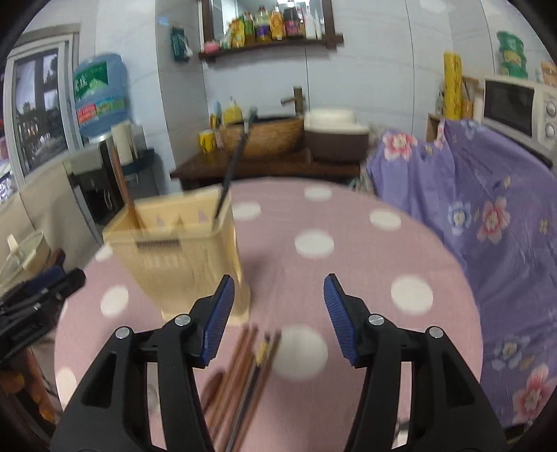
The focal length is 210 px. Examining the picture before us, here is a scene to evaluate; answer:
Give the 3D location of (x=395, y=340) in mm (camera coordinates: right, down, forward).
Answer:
(42, 42, 61)

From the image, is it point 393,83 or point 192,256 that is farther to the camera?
point 393,83

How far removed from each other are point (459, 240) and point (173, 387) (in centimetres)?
88.8

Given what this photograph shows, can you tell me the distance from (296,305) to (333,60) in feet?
3.715

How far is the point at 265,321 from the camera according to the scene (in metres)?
0.256

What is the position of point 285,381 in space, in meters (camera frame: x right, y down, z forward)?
(0.007, 0.171, 0.187)

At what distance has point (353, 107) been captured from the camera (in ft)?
3.163

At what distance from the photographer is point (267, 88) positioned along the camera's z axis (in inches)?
38.73

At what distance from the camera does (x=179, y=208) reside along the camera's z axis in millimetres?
229

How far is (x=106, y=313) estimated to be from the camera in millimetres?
256

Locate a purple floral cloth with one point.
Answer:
(487, 208)

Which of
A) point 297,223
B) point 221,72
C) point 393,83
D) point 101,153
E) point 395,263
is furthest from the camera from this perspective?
point 221,72

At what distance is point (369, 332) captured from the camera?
0.069 metres

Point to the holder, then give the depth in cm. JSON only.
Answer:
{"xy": [185, 257], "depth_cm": 18.3}

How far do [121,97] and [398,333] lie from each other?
44.67 inches

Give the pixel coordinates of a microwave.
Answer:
(518,104)

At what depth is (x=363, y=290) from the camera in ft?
0.924

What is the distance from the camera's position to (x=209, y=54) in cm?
82.1

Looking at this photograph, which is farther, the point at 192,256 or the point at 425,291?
the point at 425,291

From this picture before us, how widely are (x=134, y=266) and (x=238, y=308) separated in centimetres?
13.4
